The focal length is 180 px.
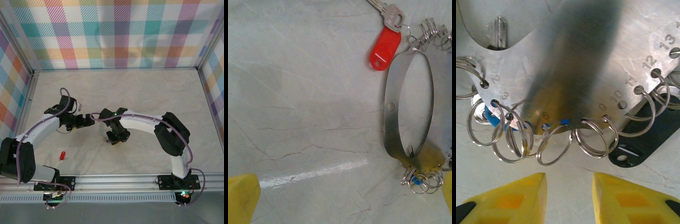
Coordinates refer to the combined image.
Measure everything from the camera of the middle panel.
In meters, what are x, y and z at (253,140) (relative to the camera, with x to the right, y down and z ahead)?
(-0.067, 0.022, 0.145)

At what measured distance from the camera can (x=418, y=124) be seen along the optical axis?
0.208 metres

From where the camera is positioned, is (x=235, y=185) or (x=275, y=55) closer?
(x=235, y=185)

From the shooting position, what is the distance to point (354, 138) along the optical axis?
0.179 metres

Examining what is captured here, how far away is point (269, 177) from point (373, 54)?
0.463 feet

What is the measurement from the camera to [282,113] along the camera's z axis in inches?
5.91

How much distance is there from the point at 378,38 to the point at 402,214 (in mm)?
207

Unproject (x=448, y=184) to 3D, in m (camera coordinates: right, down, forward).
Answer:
(0.053, 0.035, 0.086)

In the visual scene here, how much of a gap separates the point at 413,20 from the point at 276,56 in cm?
14.0

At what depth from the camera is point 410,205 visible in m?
0.225

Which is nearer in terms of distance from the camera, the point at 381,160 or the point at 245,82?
the point at 245,82

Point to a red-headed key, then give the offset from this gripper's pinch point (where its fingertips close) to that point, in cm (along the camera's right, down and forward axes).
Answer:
(384, 47), offset (3.7, -9.6, 7.8)

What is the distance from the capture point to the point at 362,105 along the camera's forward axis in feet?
0.578

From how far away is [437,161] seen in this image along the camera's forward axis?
0.227 meters

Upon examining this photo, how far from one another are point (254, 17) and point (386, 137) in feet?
0.507

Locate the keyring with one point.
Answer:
[390, 106]

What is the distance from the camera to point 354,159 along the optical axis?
182 mm

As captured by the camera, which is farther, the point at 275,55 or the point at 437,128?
the point at 437,128

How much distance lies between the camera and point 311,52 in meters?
0.151
